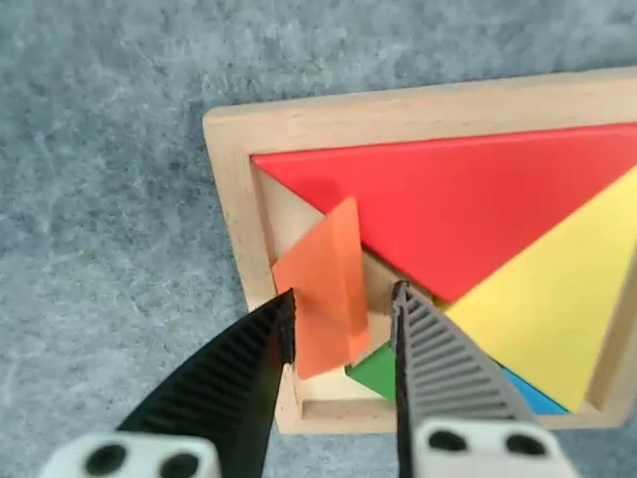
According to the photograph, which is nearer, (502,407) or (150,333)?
(502,407)

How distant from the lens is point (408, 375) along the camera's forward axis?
0.09m

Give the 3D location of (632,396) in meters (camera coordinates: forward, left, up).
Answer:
(0.143, -0.100, -0.050)

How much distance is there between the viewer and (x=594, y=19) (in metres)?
0.09

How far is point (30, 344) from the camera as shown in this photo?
15.5cm

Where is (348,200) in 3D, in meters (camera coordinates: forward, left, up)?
(0.107, -0.007, 0.009)

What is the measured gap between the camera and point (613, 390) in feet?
0.47

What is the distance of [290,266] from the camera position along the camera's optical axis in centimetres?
12.4

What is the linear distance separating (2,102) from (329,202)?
0.08m

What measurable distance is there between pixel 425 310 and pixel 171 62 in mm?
83

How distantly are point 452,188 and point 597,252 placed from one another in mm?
42

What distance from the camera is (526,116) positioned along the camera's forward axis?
0.10 m

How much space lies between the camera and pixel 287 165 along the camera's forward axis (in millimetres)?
104

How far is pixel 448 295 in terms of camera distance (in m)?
0.12

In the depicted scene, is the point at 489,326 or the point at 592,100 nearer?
the point at 592,100

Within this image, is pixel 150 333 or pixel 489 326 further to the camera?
pixel 150 333

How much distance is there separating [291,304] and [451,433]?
0.06 meters
